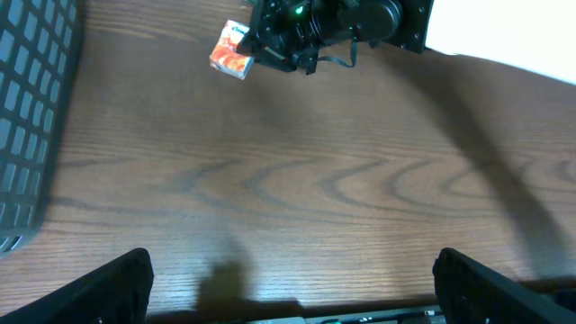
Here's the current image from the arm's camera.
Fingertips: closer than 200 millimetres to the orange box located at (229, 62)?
No.
